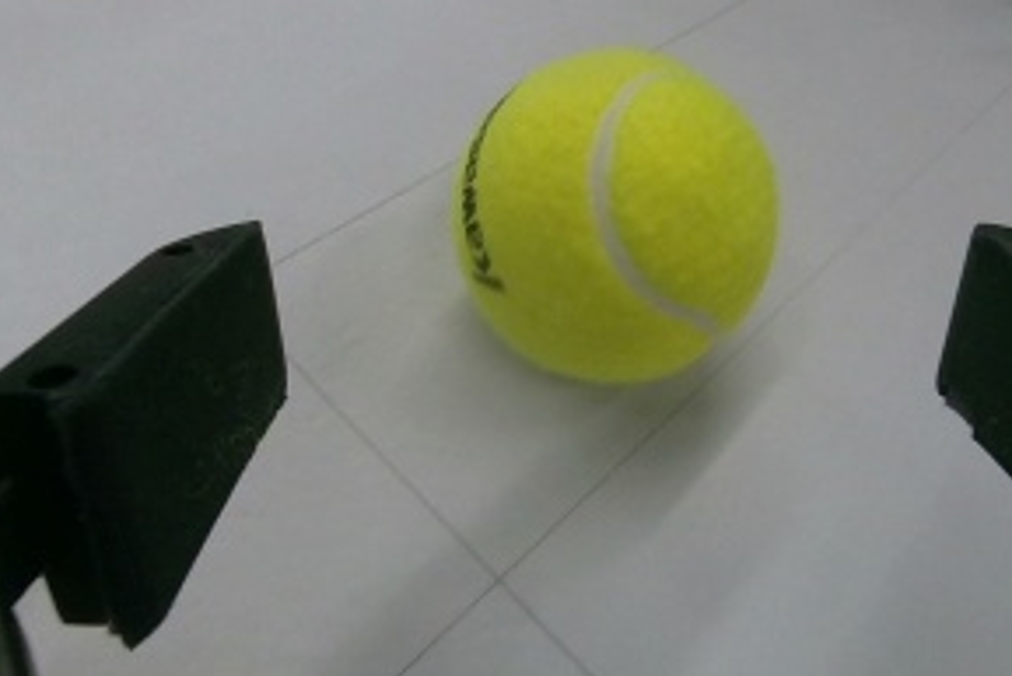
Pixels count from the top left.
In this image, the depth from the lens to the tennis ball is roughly 0.127 m.
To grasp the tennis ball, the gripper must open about 0.060 m.
